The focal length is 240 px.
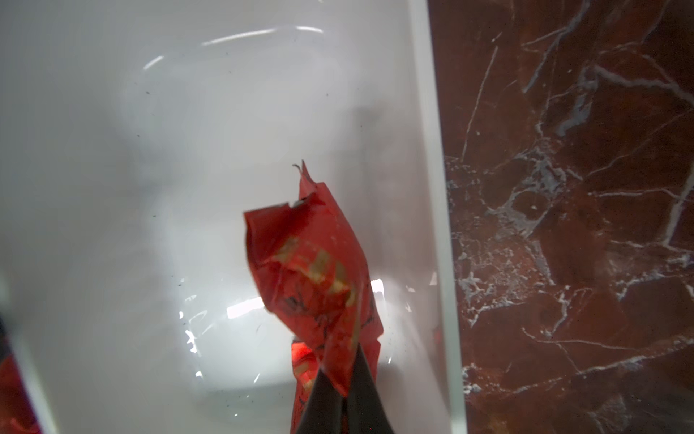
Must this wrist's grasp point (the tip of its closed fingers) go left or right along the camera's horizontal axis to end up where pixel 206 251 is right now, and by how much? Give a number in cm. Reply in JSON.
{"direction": "left", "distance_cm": 8.4}

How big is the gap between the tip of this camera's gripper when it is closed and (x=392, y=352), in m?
0.082

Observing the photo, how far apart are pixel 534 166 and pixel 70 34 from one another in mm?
274

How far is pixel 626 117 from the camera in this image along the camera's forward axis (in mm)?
140

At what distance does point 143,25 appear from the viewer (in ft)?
0.443

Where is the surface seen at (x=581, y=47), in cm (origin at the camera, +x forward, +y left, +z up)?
(13.5, -13.4, 8.6)

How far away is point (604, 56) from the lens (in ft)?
0.445

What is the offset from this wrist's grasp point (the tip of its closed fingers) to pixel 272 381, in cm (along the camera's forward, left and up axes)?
(6.9, 4.7, -5.5)

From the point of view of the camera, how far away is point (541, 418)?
16.7 centimetres

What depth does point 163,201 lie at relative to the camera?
0.147 m

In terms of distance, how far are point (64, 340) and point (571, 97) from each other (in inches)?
11.11

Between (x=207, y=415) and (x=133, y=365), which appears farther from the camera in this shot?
(x=207, y=415)

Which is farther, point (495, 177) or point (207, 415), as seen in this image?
point (207, 415)

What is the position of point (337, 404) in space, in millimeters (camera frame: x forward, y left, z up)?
(65, 1, -47)

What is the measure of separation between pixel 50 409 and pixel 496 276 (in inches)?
8.98

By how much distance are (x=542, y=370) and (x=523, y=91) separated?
16.6 centimetres

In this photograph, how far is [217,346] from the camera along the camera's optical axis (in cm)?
16.0

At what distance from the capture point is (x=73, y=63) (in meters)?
0.138

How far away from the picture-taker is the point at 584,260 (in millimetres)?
151

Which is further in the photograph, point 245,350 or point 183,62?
point 245,350

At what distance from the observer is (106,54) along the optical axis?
13.7 cm

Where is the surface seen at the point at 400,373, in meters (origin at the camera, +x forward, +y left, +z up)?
(0.163, -0.040, -0.100)

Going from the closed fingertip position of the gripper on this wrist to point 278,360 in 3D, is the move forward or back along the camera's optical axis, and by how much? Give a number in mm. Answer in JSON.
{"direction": "forward", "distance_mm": 65}
